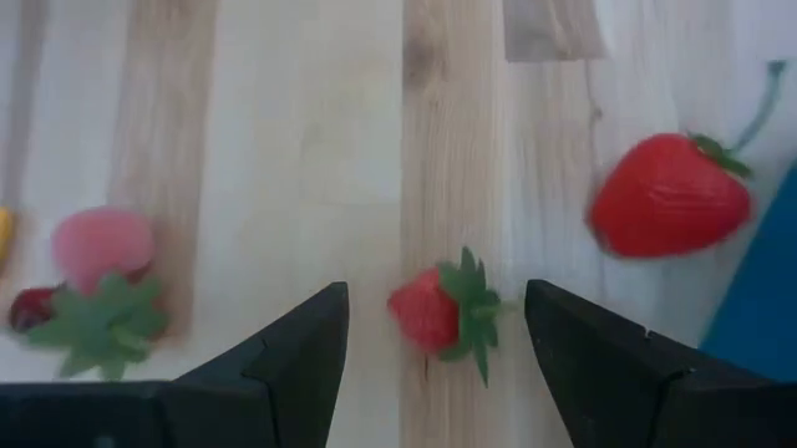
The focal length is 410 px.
left or right to line up w/ the small red strawberry @ [31, 311]? -> Left
Robot, how far forward along the tool axis is the small red strawberry @ [31, 311] from your fingertips? Answer in centimeters. Roughly is fine. -> Roughly 4 cm
Find the gripper-frame vertical offset from the pointing axis to the small red strawberry @ [31, 311]. Answer in centimeters. Roughly is fine. -> Down by 3 cm
